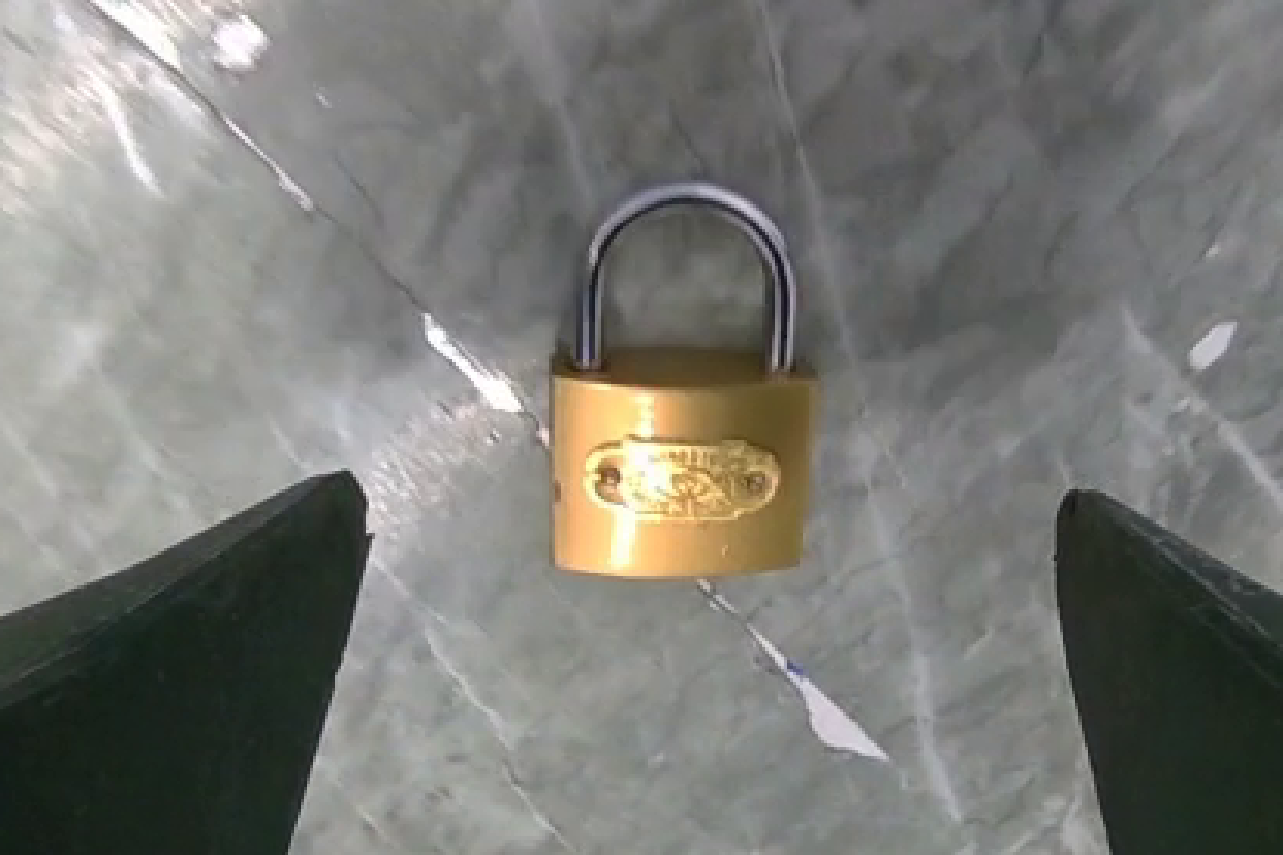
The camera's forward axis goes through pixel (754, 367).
- Suppose the camera sits at the origin with axes x right, y down, z forward. Where, in mm, is the brass padlock?
= (-10, 11, 166)
- Estimate where the steel shackle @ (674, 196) is relative to the camera in 3D, returning x, y, z in mm with axes x right, y down, z forward.
= (-11, -23, 163)
